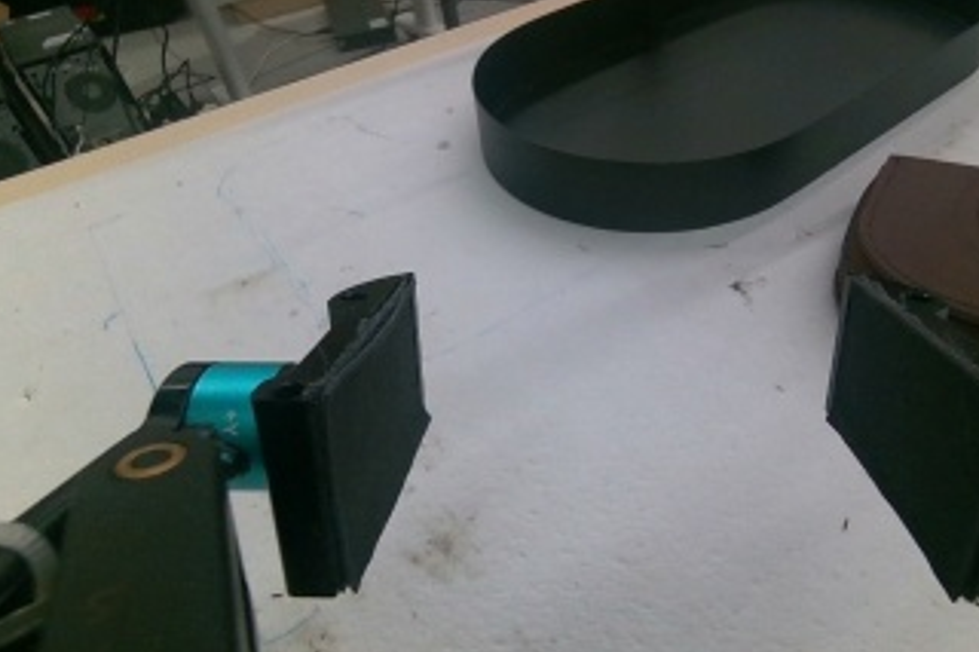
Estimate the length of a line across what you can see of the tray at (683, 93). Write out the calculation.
True size ≈ 21.9 cm
Edge pixels: (475, 87), (949, 87)
Size in the image = 949 − 475 = 474 px
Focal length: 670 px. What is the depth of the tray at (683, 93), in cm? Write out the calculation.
Depth = focal length × true size ÷ size in the image = 670 × 21.9 ÷ 474 = 31.0 cm
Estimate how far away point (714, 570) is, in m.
0.157
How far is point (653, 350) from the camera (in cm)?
20.8
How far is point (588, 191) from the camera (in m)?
0.243
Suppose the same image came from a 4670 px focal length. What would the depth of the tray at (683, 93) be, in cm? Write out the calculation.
Depth = focal length × true size ÷ size in the image = 4670 × 21.9 ÷ 474 = 215.8 cm
